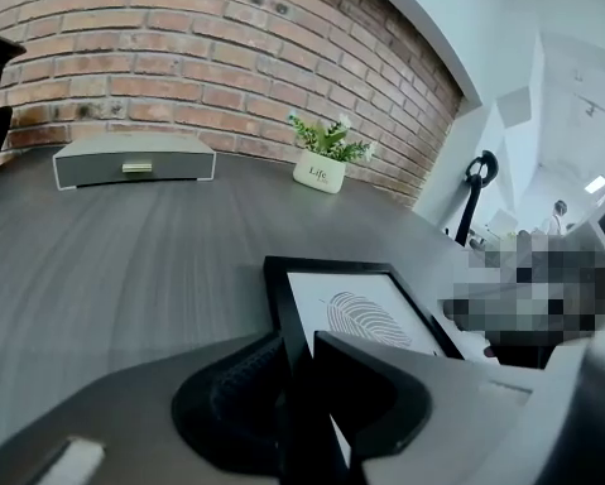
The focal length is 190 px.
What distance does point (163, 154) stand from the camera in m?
0.218

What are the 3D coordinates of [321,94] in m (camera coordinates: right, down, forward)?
(0.061, -0.455, 0.499)

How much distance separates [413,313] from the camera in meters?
0.162

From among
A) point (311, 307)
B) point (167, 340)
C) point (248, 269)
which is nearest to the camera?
point (167, 340)

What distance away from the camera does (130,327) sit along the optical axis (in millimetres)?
82

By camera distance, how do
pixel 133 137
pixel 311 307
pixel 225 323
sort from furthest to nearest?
pixel 133 137
pixel 311 307
pixel 225 323

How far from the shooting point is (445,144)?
87.9 cm

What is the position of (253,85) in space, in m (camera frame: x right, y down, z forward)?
(-0.127, -0.417, 0.411)

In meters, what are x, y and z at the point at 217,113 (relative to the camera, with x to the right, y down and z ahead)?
(-0.219, -0.340, 0.417)

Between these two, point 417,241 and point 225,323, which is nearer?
point 225,323

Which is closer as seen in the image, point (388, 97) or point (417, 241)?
point (417, 241)

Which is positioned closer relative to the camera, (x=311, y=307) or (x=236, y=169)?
(x=311, y=307)

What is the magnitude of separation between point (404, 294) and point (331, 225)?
0.482ft

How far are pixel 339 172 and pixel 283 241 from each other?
0.955ft

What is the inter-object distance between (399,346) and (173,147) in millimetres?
375

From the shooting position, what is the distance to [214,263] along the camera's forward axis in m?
0.150

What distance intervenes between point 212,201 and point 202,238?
0.280 ft

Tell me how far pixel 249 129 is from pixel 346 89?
13.68 inches

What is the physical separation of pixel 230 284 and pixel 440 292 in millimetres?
259

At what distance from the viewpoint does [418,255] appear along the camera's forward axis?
0.992 feet

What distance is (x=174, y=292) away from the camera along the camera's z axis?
0.114 metres

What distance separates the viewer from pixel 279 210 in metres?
0.276

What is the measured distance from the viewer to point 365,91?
0.546m
